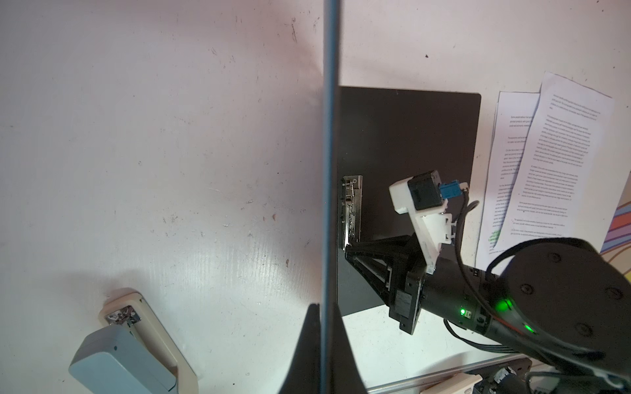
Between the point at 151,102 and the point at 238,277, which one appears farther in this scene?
the point at 238,277

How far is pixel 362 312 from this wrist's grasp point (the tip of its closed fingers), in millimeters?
296

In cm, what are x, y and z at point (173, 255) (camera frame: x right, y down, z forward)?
(-16.4, 6.6, 25.1)

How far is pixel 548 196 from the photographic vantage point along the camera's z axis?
0.433 metres

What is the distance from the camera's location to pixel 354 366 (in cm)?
6.4

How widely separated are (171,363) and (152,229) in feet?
0.516

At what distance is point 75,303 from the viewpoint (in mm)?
232

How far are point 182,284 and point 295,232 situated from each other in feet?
0.472

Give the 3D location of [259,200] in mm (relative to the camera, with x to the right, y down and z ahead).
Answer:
(-70, 7, 267)

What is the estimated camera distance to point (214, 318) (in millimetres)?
281

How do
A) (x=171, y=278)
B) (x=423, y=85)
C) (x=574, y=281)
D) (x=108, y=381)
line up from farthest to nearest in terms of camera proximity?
(x=423, y=85), (x=171, y=278), (x=108, y=381), (x=574, y=281)

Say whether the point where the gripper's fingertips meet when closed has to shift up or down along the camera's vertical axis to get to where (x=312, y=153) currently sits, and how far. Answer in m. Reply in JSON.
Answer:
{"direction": "up", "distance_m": 0.098}

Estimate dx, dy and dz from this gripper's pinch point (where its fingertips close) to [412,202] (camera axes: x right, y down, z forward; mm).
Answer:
(97, -43, 126)

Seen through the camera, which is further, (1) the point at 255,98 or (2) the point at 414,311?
(1) the point at 255,98

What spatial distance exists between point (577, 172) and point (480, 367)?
434 mm

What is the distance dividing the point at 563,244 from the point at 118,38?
1.280 ft

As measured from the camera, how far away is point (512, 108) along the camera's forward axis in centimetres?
35.9

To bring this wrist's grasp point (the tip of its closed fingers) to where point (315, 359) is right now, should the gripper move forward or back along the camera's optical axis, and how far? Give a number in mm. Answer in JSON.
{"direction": "back", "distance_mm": 29}

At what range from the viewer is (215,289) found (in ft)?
0.898

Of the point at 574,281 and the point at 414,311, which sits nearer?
the point at 574,281

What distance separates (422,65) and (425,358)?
480 millimetres

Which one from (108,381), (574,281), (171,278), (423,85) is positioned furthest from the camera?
(423,85)

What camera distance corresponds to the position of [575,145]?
16.79 inches

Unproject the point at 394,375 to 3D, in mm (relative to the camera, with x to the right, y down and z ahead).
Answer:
(143, 313, 407)

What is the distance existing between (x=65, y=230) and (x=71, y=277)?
4.8 cm

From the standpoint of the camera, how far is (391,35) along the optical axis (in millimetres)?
275

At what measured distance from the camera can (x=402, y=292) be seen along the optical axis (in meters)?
0.221
